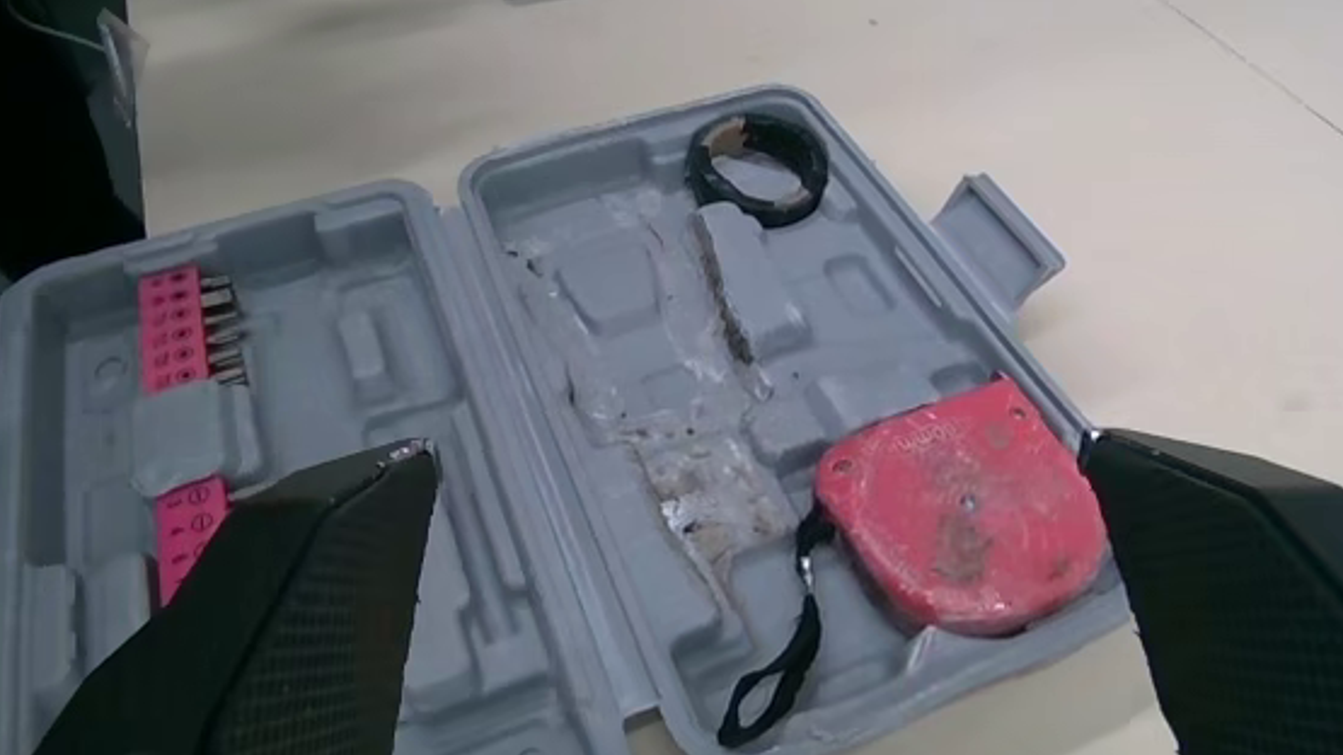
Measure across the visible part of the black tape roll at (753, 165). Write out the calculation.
True size: about 4.4 cm
Edge pixels: (690, 145), (823, 189)
Size in pixels = sqrt((823 - 690)^2 + (189 - 145)^2) = 140 px
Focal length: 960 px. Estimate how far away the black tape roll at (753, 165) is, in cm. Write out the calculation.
Distance from the camera = focal length * true size / size in pixels = 960 * 4.4 / 140 = 30.2 cm
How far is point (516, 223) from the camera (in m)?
0.300
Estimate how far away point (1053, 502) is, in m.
0.216
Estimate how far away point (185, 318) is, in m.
0.259
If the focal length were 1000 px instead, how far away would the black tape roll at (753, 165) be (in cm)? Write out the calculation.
Distance from the camera = focal length * true size / size in pixels = 1000 * 4.4 / 140 = 31.4 cm
